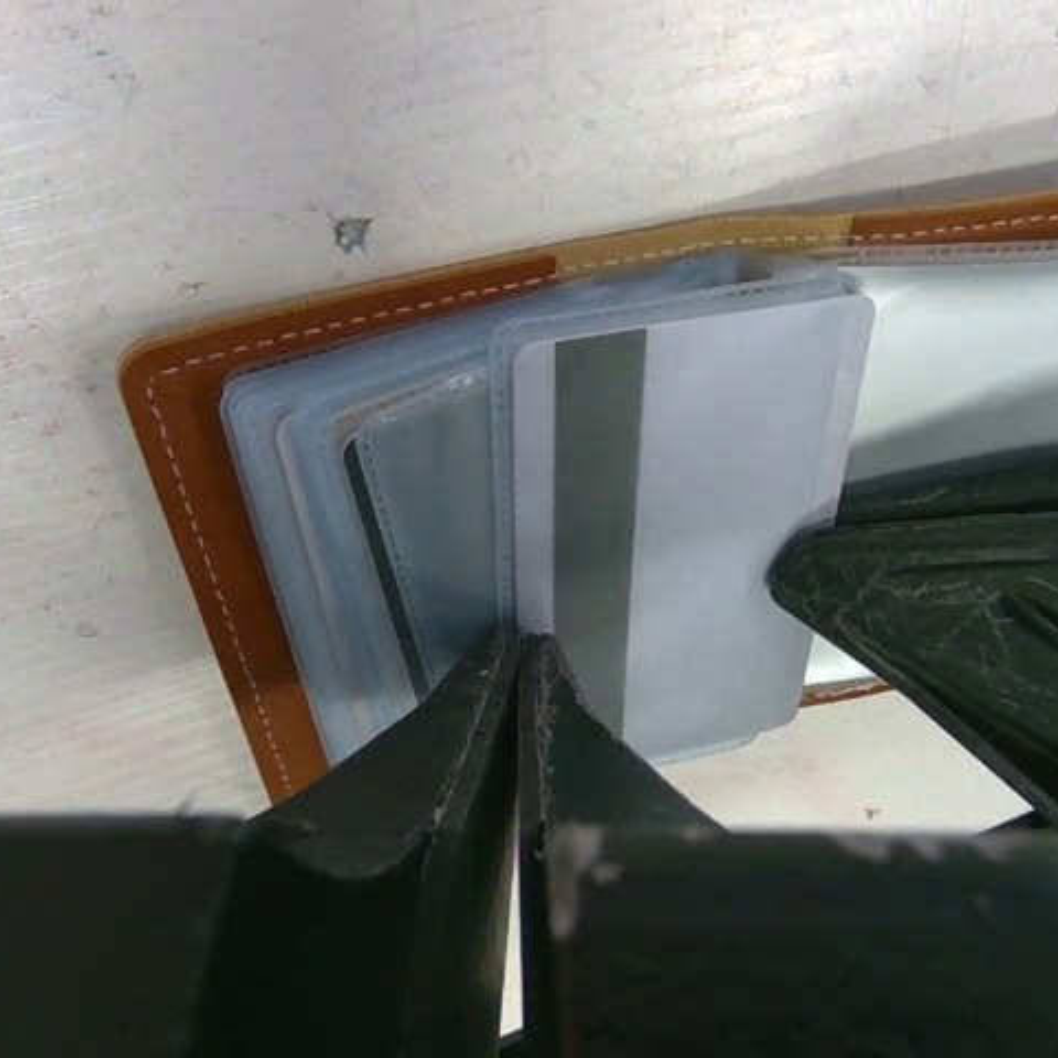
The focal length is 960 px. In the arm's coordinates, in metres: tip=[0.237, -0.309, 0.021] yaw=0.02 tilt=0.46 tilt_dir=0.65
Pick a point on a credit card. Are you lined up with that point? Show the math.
Credit card: pixel (724, 510)
Going straight down, the gripper lands at: (486, 590)
Gap right in the image ≈ 0.034 m
Gap up in the image ≈ 0.018 m
Image right, in the arm's axes = (cos(yaw), sin(yaw)) = (cos(0.02), sin(0.02)) = (1.000, 0.020)
Image up, in the arm's axes = (-sin(yaw), cos(yaw)) = (-0.020, 1.000)
Move = gap right × image right + gap up × image up = 0.034 × (1.000, 0.020) + 0.018 × (-0.020, 1.000) = (0.034, 0.019) m
Target = tip + move = (0.237, -0.309) + (0.034, 0.019) = (0.271, -0.290) m
Length of the move = √(0.034² + 0.019²) = 0.039 m
Lined up (within 0.02 m)? 0.039 ≥ 0.02, so no
